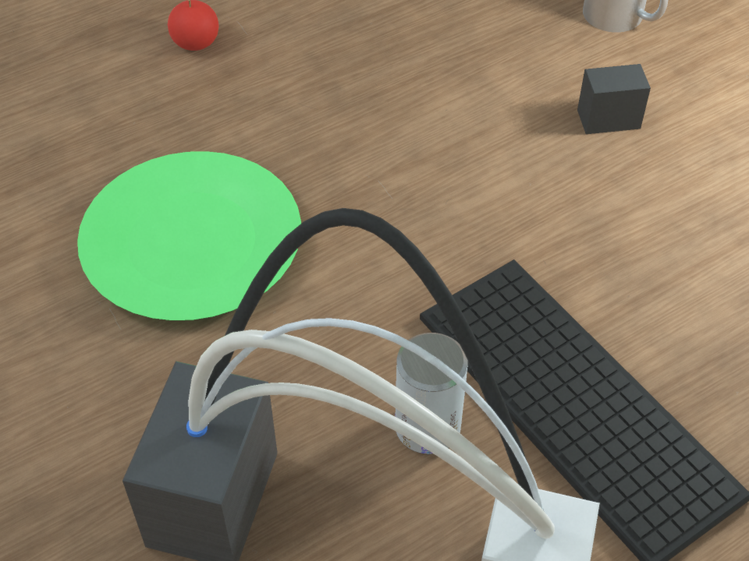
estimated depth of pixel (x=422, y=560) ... 1.10 meters
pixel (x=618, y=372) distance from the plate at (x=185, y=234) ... 0.51 meters
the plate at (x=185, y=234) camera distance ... 1.34 meters
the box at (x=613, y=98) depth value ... 1.41 meters
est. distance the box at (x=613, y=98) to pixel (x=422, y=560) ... 0.62 meters
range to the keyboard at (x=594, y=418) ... 1.18 meters
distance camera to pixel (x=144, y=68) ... 1.52 meters
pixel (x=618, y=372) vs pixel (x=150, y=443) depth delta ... 0.18 meters
